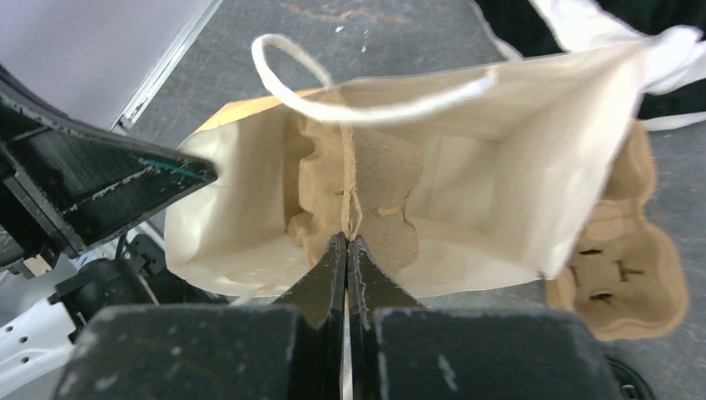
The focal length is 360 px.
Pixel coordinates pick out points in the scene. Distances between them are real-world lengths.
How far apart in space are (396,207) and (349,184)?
0.161 ft

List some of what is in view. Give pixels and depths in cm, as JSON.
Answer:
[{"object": "carrier", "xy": [367, 178], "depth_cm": 16.3}]

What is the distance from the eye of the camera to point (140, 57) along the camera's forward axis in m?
0.579

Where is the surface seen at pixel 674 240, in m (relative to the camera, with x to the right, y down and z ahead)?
(0.343, 0.041, 0.378)

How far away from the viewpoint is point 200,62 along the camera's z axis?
53.3 centimetres

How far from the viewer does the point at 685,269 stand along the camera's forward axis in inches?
14.70

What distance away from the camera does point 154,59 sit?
0.595m

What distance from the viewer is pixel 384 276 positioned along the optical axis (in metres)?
0.098

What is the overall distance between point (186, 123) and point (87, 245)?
38.7 cm

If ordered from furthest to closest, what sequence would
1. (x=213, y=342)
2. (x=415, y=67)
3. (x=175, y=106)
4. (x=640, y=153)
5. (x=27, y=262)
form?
(x=175, y=106)
(x=415, y=67)
(x=640, y=153)
(x=27, y=262)
(x=213, y=342)

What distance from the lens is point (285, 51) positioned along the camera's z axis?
0.499 metres

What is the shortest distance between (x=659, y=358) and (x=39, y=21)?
0.815 metres

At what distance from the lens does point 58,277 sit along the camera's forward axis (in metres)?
0.540

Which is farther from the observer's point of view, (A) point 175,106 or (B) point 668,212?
(A) point 175,106

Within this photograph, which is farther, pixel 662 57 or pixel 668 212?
pixel 668 212

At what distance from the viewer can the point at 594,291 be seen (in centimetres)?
36.0

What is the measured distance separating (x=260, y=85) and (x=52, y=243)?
383mm

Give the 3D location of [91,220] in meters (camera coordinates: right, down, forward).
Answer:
(-0.137, 0.010, 0.187)
